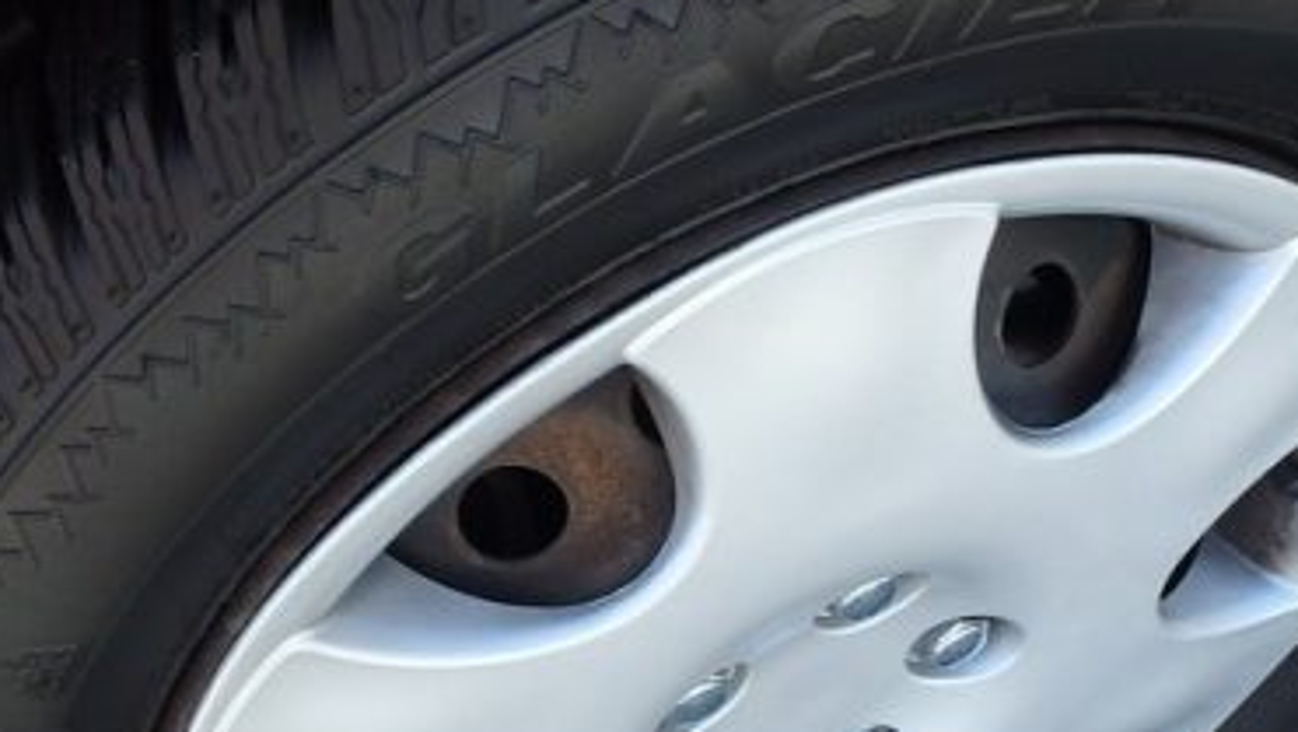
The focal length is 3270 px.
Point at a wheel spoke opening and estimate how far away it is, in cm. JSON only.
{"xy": [554, 506], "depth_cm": 95.0}
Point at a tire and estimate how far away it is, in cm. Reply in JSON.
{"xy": [579, 145], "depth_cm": 85.5}
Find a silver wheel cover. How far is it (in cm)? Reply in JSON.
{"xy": [795, 639], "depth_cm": 98.6}
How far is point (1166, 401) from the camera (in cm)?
97.8
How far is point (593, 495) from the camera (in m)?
0.940
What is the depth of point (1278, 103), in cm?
93.6
